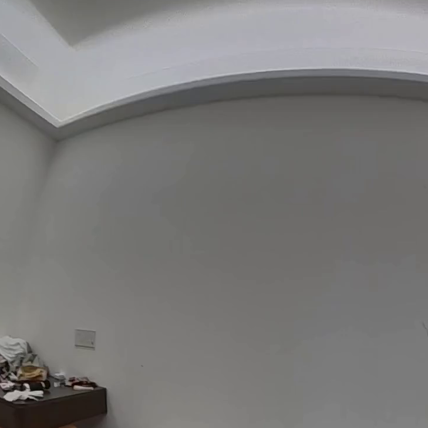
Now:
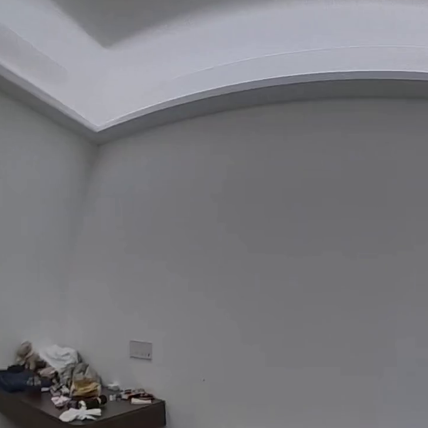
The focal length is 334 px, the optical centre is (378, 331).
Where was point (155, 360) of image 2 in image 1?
[98, 347]
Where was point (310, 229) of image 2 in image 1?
[246, 217]
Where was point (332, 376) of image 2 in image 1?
[263, 358]
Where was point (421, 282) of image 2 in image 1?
[350, 266]
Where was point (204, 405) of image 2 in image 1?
[143, 391]
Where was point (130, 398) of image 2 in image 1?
[73, 385]
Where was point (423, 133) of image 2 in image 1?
[358, 126]
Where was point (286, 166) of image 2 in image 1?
[228, 158]
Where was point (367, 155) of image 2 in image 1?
[304, 147]
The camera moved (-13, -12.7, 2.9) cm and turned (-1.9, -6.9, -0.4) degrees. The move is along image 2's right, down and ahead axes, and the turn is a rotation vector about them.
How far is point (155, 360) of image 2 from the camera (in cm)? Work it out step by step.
Match in image 1: (98, 347)
Lens distortion: too large to triangulate
Depth by eye: about 152.2 cm
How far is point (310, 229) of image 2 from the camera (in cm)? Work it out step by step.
Match in image 1: (246, 217)
Lens distortion: too large to triangulate
Depth by eye: about 145.6 cm
